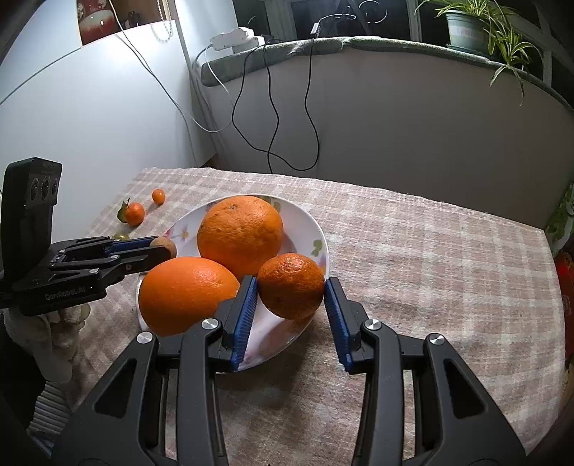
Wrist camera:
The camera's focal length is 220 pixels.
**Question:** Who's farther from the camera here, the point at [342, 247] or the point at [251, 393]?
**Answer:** point at [342, 247]

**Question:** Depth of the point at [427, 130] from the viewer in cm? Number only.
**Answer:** 39.7

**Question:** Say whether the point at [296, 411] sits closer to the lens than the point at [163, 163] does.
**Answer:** Yes

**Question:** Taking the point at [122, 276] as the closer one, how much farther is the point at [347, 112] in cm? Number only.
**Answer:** 32.6

